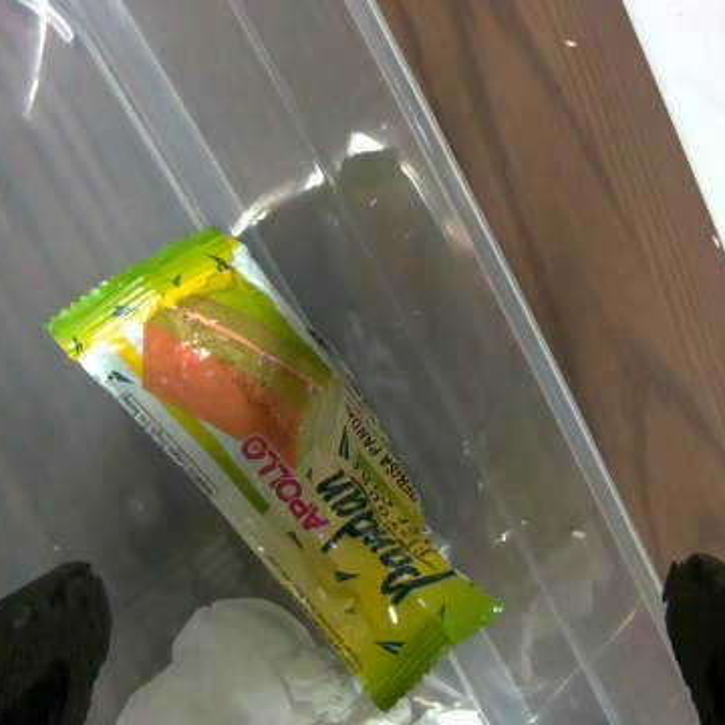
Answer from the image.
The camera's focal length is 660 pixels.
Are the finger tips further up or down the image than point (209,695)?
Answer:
The finger tips are further up in the image.
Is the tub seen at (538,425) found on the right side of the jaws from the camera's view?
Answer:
yes
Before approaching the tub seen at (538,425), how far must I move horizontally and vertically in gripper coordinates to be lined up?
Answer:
Move 64 mm right and 67 mm down.
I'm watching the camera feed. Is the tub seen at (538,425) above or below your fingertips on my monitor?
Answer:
The tub seen at (538,425) appears above the fingertips in the frame.
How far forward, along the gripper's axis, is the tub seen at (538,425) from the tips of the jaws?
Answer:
Still 156 mm.
